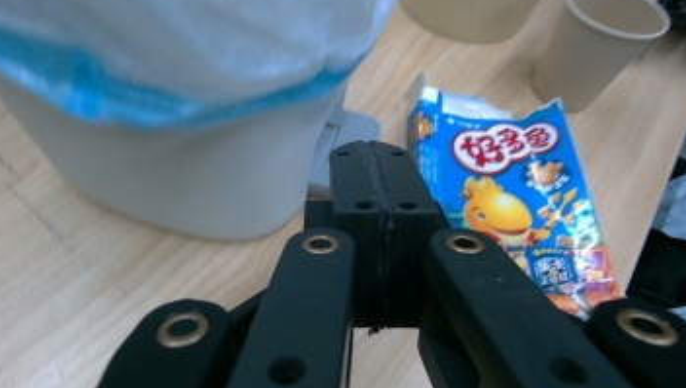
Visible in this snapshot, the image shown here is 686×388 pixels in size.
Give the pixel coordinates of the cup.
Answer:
(603,39)

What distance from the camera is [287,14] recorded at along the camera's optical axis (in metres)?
0.130

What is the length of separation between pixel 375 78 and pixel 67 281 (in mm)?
273

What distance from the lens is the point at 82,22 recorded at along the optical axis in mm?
116

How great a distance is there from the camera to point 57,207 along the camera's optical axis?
0.869 feet

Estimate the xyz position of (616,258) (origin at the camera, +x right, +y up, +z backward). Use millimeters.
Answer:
(186, -44, -289)

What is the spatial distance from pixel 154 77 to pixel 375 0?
0.292 feet

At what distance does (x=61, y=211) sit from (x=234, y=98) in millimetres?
191

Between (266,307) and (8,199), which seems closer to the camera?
(266,307)

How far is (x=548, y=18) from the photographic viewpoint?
1.503 feet

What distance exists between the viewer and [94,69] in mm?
131

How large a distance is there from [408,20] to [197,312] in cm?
42.0

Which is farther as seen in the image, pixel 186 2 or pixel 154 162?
pixel 154 162

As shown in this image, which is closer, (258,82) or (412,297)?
(412,297)

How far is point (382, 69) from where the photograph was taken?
37.6 centimetres

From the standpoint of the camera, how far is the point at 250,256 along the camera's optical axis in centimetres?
26.1

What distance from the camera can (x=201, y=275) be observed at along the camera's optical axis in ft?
0.821

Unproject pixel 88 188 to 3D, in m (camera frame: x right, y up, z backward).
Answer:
(-0.151, 0.004, -0.246)

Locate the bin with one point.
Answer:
[168,151]
